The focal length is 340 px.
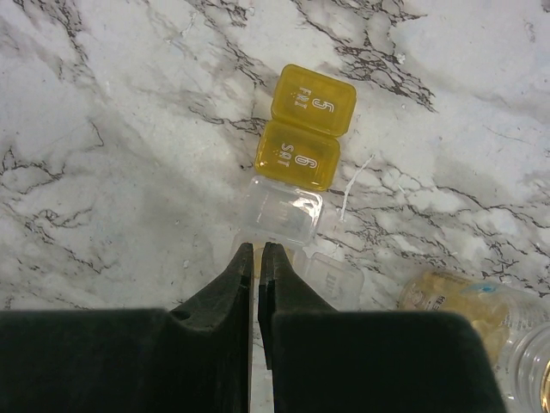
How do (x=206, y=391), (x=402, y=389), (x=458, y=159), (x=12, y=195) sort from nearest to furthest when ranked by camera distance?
(x=402, y=389), (x=206, y=391), (x=12, y=195), (x=458, y=159)

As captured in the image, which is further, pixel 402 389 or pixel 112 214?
pixel 112 214

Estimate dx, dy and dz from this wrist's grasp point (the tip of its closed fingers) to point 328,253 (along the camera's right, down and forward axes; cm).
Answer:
(3.7, 0.8, 4.7)

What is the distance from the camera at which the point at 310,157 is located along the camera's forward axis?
6.70 inches

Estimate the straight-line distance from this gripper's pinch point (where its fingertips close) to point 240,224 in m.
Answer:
0.044

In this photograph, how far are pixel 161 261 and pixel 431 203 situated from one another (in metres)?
0.161

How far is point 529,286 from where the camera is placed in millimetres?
211

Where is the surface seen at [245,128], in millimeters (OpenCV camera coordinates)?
(-18, -45, 191)

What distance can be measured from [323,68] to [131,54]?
0.107m

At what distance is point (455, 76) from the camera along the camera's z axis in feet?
0.672

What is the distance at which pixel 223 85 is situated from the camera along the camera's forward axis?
7.47 inches

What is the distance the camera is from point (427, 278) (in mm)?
190

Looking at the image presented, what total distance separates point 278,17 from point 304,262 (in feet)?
0.462

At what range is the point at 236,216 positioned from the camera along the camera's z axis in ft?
0.625

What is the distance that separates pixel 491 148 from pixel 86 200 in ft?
0.788

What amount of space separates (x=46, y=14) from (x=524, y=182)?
0.965ft

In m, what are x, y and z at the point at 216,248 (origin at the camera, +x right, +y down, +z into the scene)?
(-0.033, 0.022, 0.190)

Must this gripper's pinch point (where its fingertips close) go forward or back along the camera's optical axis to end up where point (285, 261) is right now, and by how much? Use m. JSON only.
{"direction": "back", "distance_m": 0.032}

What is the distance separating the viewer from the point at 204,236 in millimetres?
189

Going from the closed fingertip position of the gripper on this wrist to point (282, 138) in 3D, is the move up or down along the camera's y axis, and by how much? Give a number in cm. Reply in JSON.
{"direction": "up", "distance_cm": 5.3}

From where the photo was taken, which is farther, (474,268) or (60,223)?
(474,268)

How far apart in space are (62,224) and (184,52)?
116 mm

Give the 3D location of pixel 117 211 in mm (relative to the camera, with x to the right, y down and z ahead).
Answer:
(-87, 2, 184)

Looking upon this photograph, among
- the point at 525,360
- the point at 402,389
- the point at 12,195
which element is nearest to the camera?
the point at 402,389

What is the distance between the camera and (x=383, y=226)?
20.0 centimetres

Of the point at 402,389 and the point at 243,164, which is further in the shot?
the point at 243,164

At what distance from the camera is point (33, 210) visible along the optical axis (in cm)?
17.9
